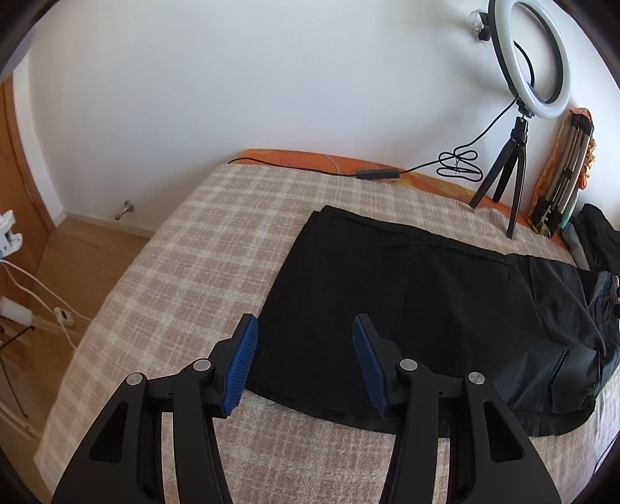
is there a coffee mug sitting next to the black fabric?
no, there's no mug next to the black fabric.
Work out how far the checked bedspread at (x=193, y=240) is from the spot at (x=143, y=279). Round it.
Around 7 centimetres.
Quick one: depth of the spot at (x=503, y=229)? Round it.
It's about 29 centimetres away.
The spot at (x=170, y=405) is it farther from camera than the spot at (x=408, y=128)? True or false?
False.
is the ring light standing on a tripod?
yes, it's on a small black tripod.
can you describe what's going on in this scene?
a piece of black fabric is laid out on a surface covered with a beige and white checked cloth, with two gripper fingers with blue pads in the foreground. a ring light and its cable are at the back near a plain pale wall. off to the left you can see a wood-look floor and some white cables.
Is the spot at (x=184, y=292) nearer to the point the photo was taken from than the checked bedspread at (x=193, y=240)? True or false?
True.
